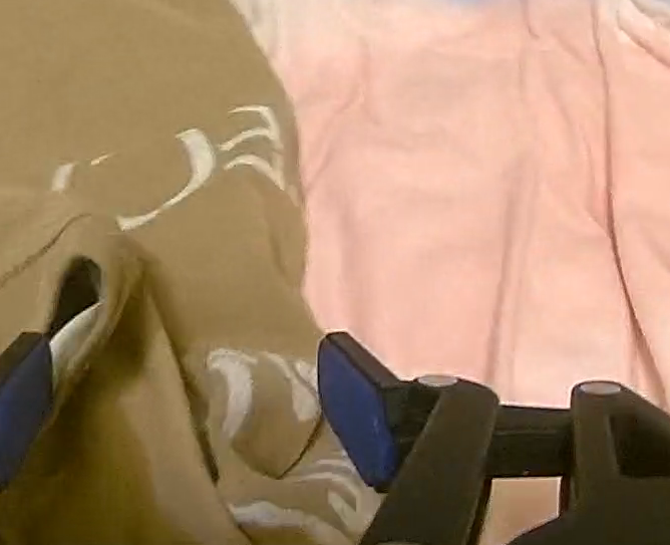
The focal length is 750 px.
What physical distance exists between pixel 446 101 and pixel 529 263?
87mm

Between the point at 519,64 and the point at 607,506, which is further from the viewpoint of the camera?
the point at 519,64

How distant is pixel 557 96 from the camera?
28.9cm

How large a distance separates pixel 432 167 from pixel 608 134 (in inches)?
2.79

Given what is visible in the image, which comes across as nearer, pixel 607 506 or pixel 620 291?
pixel 607 506

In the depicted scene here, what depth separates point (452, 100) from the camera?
295 millimetres

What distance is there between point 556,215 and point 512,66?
0.084 metres

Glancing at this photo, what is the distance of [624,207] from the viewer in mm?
246

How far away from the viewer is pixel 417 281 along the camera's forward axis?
0.796 ft

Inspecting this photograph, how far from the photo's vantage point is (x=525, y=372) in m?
0.216

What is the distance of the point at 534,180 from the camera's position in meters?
0.264

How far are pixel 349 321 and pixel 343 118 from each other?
0.099 metres

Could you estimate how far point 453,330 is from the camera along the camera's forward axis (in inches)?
9.02

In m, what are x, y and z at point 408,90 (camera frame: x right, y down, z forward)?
(0.032, -0.074, 0.303)

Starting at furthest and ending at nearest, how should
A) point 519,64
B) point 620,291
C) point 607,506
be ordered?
point 519,64, point 620,291, point 607,506

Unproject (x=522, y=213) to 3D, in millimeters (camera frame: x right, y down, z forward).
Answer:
(66, -19, 254)

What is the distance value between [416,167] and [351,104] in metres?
0.046

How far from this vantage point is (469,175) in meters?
0.270

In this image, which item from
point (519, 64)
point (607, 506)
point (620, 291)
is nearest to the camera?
point (607, 506)

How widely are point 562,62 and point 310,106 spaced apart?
11.0 cm

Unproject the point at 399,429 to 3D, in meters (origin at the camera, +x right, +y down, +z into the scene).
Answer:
(0.009, 0.022, 0.101)

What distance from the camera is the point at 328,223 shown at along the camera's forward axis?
0.864 ft
